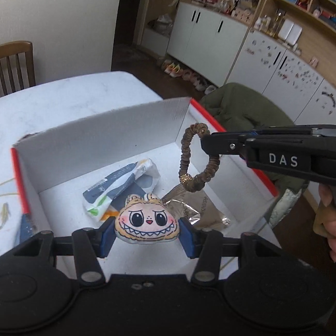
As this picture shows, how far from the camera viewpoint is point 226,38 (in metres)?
1.581

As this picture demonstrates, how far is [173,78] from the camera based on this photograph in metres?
2.200

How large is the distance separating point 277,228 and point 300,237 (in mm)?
316

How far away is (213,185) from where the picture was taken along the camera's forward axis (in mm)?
337

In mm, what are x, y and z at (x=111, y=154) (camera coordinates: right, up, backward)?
(-90, 22, -301)

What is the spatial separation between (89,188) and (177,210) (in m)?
0.130

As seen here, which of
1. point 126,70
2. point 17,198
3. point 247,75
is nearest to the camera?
point 17,198

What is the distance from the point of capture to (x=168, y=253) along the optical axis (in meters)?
0.252

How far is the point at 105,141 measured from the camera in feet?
0.885

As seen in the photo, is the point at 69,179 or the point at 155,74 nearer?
the point at 69,179

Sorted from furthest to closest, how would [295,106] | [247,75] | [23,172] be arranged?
[247,75] > [295,106] > [23,172]

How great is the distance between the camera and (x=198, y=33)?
1.795 m

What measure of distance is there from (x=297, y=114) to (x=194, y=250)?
180.4 centimetres

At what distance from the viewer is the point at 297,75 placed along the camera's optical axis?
124.2cm

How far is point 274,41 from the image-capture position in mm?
1246

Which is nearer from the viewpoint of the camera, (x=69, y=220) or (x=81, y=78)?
(x=69, y=220)

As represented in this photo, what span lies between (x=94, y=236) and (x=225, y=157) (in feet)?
0.780

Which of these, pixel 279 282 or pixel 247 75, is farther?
pixel 247 75

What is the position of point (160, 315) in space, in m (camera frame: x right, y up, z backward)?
(-0.001, -0.039, -0.041)

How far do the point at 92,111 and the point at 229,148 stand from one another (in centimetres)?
33.6

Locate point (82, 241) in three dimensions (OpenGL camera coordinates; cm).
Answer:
(-4.2, -3.7, -8.5)

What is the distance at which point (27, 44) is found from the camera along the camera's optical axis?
60.5 cm

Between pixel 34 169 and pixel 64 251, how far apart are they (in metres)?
0.186
